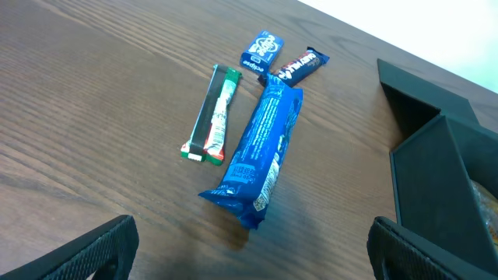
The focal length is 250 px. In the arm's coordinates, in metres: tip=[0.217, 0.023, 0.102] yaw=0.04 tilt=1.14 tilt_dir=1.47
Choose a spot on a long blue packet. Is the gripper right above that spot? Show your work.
Long blue packet: pixel (241, 194)
Spot straight below the gripper: below the picture
Offset right in the picture ≈ 0.017 m
Offset up in the picture ≈ 0.053 m
Picture right, in the arm's axes = (cos(yaw), sin(yaw)) = (cos(0.04), sin(0.04)) = (0.999, 0.040)
Picture up, in the arm's axes = (-sin(yaw), cos(yaw)) = (-0.040, 0.999)
Move = offset right × picture right + offset up × picture up = 0.017 × (0.999, 0.040) + 0.053 × (-0.040, 0.999) = (0.015, 0.054) m
New position = tip + move = (0.217, 0.023) + (0.015, 0.054) = (0.232, 0.077) m
Length of the move = √(0.015² + 0.054²) = 0.056 m
Lined up (within 0.02 m)? 0.056 ≥ 0.02, so no
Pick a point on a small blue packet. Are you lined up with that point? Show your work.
Small blue packet: pixel (258, 57)
Spot straight below the gripper: below the picture
Offset right in the picture ≈ 0.037 m
Offset up in the picture ≈ 0.259 m
Picture right, in the arm's axes = (cos(yaw), sin(yaw)) = (cos(0.04), sin(0.04)) = (0.999, 0.040)
Picture up, in the arm's axes = (-sin(yaw), cos(yaw)) = (-0.040, 0.999)
Move = offset right × picture right + offset up × picture up = 0.037 × (0.999, 0.040) + 0.259 × (-0.040, 0.999) = (0.027, 0.260) m
New position = tip + move = (0.217, 0.023) + (0.027, 0.260) = (0.244, 0.283) m
Length of the move = √(0.027² + 0.260²) = 0.261 m
Lined up (within 0.02 m)? 0.261 ≥ 0.02, so no
